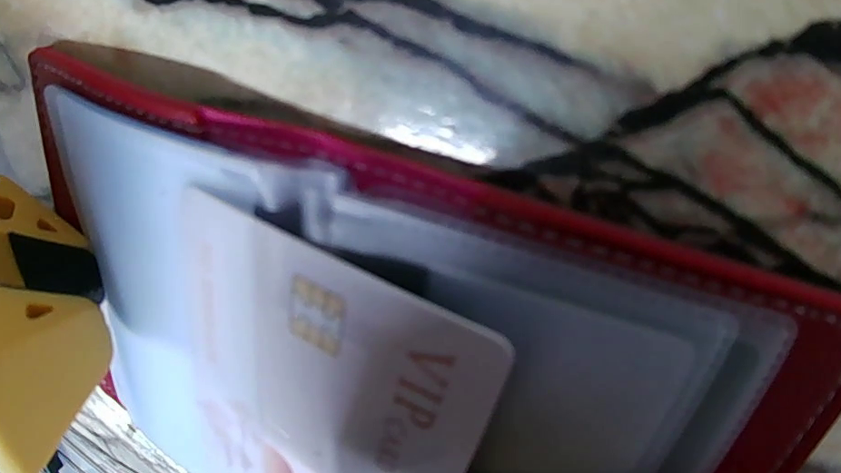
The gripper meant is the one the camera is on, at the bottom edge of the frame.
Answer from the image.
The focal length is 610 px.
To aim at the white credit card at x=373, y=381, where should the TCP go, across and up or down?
5 millimeters to the left / 16 millimeters up

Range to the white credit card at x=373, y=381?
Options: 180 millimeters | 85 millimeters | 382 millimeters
85 millimeters

